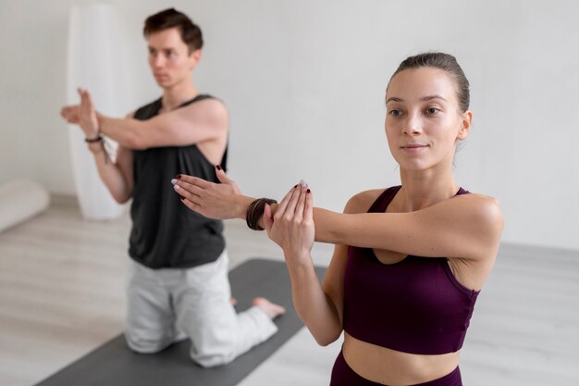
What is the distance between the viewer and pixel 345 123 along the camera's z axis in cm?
496

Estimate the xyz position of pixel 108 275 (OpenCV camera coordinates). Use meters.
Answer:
(-1.09, 0.50, 4.44)

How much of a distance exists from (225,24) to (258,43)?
0.31m

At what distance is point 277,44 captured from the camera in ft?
16.9

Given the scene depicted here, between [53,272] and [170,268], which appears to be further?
[53,272]

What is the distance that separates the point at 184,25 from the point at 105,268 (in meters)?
2.06

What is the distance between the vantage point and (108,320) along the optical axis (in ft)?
12.2

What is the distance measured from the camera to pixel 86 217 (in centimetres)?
584

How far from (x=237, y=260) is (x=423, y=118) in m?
3.41

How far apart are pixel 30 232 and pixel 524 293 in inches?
137

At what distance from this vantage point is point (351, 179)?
4957mm

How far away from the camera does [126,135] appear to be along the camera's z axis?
294 cm

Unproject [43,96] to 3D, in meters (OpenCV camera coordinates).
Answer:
(-2.04, -0.80, 6.11)

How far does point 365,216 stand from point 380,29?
140 inches

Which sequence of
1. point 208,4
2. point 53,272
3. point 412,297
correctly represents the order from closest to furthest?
point 412,297 < point 53,272 < point 208,4

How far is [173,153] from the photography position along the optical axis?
119 inches

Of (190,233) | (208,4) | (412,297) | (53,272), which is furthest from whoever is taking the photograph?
(208,4)

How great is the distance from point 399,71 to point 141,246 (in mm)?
1954

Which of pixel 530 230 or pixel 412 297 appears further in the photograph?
pixel 530 230

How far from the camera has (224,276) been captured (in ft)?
10.5

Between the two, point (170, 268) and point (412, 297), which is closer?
point (412, 297)

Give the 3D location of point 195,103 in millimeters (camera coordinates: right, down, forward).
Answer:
(-382, -365, 2994)

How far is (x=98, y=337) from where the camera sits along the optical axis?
3.51m
